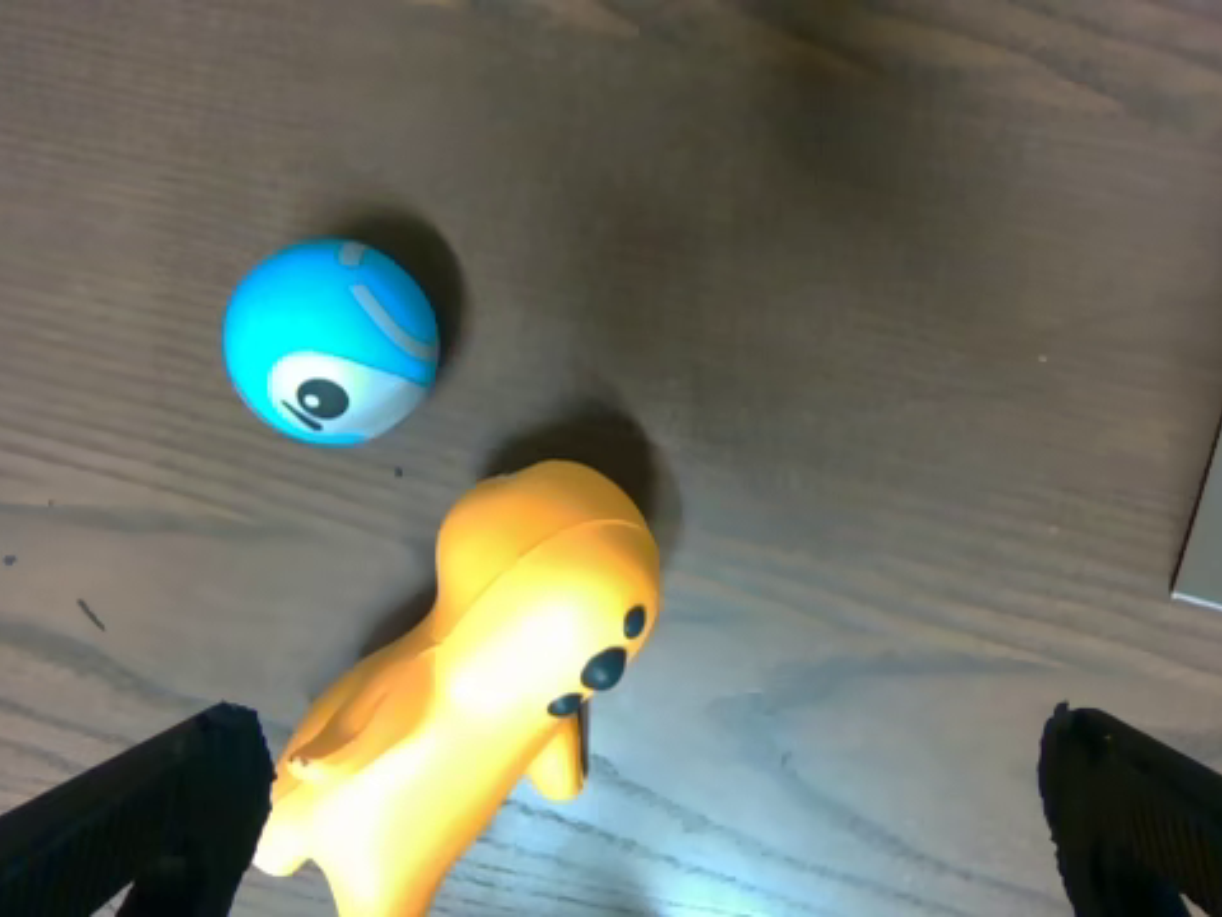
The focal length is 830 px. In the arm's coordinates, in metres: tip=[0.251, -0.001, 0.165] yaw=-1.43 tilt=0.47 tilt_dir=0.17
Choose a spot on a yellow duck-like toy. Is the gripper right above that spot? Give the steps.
Yellow duck-like toy: at (449, 717)
Spot straight below the gripper: (647, 597)
Error right in the picture ≈ -0.050 m
Error up in the picture ≈ -0.029 m
Picture right, in the arm's axes = (cos(yaw), sin(yaw)) = (cos(-1.43), sin(-1.43)) = (0.140, -0.990)
Picture up, in the arm's axes = (-sin(yaw), cos(yaw)) = (0.990, 0.140)
Move = error right × picture right + error up × picture up = -0.050 × (0.140, -0.990) + (-0.029) × (0.990, 0.140) = (-0.036, 0.045) m
Goal = tip + move = (0.251, -0.001) + (-0.036, 0.045) = (0.215, 0.044) m
Distance to move = √((-0.036)² + 0.045²) = 0.058 m
Lined up (within 0.02 m)? 0.058 ≥ 0.02, so no
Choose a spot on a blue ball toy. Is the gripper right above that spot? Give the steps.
Blue ball toy: at (329, 340)
Spot straight below the gripper: (647, 597)
Error right in the picture ≈ -0.084 m
Error up in the picture ≈ 0.066 m
Picture right, in the arm's axes = (cos(yaw), sin(yaw)) = (cos(-1.43), sin(-1.43)) = (0.140, -0.990)
Picture up, in the arm's axes = (-sin(yaw), cos(yaw)) = (0.990, 0.140)
Move = error right × picture right + error up × picture up = -0.084 × (0.140, -0.990) + 0.066 × (0.990, 0.140) = (0.054, 0.092) m
Goal = tip + move = (0.251, -0.001) + (0.054, 0.092) = (0.305, 0.091) m
Distance to move = √(0.054² + 0.092²) = 0.107 m
Lined up (within 0.02 m)? 0.107 ≥ 0.02, so no
